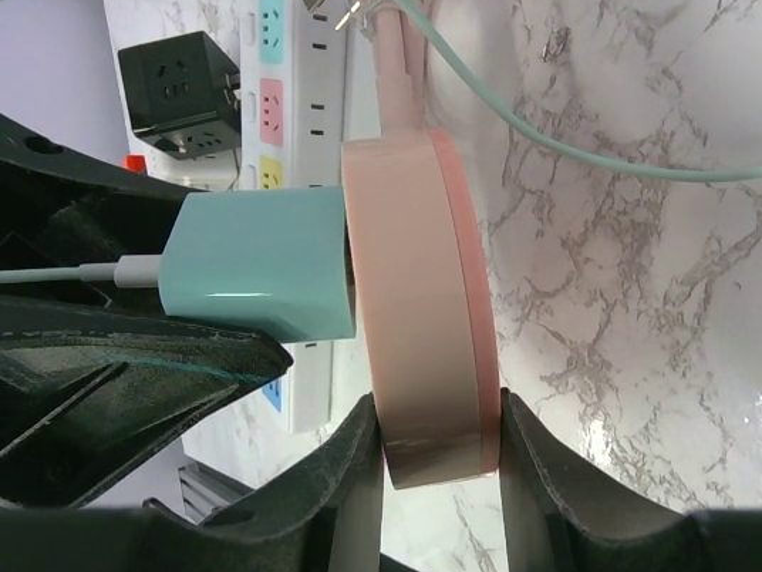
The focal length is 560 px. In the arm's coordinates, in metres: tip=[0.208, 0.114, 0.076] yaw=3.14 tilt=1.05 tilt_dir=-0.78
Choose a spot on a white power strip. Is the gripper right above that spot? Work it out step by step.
White power strip: pixel (292, 47)
Where the gripper would land: (605, 359)
Offset right in the image: about -0.171 m
Offset up in the image: about 0.132 m
Image right, in the arm's axes = (cos(yaw), sin(yaw)) = (cos(3.14), sin(3.14)) = (-1.000, 0.002)
Image up, in the arm's axes = (-sin(yaw), cos(yaw)) = (-0.002, -1.000)
Move = offset right * image right + offset up * image up = -0.171 * (-1.000, 0.002) + 0.132 * (-0.002, -1.000) = (0.171, -0.132) m
Target = tip + move = (0.208, 0.114) + (0.171, -0.132) = (0.379, -0.018) m
Length of the move = sqrt(0.171^2 + (-0.132)^2) = 0.216 m
Lined up (within 0.02 m)? 0.216 >= 0.02, so no
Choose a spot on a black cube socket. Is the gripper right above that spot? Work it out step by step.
Black cube socket: pixel (178, 77)
Where the gripper would land: (605, 359)
Offset right in the image: about -0.294 m
Offset up in the image: about 0.137 m
Image right, in the arm's axes = (cos(yaw), sin(yaw)) = (cos(3.14), sin(3.14)) = (-1.000, 0.002)
Image up, in the arm's axes = (-sin(yaw), cos(yaw)) = (-0.002, -1.000)
Move = offset right * image right + offset up * image up = -0.294 * (-1.000, 0.002) + 0.137 * (-0.002, -1.000) = (0.294, -0.138) m
Target = tip + move = (0.208, 0.114) + (0.294, -0.138) = (0.502, -0.024) m
Length of the move = sqrt(0.294^2 + (-0.138)^2) = 0.325 m
Lined up (within 0.02 m)? 0.325 >= 0.02, so no
